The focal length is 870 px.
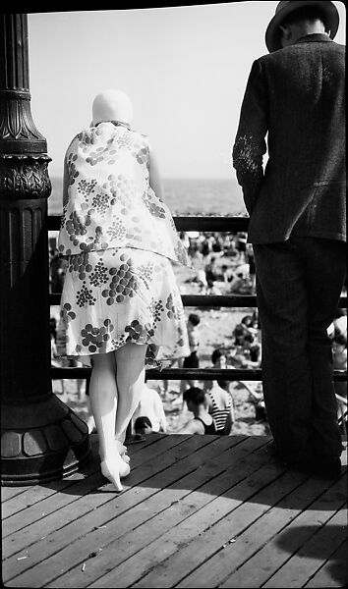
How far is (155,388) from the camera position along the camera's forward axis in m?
13.5

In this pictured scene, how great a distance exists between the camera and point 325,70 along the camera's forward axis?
297 centimetres

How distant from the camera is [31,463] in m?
3.16

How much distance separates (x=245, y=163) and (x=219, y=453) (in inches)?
45.3

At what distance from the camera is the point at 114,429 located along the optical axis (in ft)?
10.6

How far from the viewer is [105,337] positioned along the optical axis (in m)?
3.12

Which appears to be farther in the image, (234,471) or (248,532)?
(234,471)

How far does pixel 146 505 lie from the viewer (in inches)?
117

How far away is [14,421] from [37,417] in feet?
0.29

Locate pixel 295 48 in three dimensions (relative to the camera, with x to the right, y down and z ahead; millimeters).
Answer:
(419, -851, 3018)

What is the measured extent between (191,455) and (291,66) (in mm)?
1520

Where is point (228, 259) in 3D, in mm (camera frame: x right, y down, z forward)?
(1853, -1185, 29672)

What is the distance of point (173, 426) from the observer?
1049 centimetres

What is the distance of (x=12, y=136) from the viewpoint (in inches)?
123

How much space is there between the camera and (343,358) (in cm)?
979

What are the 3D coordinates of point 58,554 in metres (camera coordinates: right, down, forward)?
(-0.35, 0.78, 2.63)

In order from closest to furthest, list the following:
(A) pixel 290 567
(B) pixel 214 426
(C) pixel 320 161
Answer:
(A) pixel 290 567 < (C) pixel 320 161 < (B) pixel 214 426

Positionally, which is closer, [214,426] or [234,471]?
[234,471]

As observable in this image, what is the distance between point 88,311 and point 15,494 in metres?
0.69

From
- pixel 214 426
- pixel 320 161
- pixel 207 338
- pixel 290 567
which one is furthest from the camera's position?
pixel 207 338

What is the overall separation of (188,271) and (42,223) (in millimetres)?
26437

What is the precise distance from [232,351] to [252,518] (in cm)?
1107

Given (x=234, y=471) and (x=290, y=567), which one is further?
(x=234, y=471)
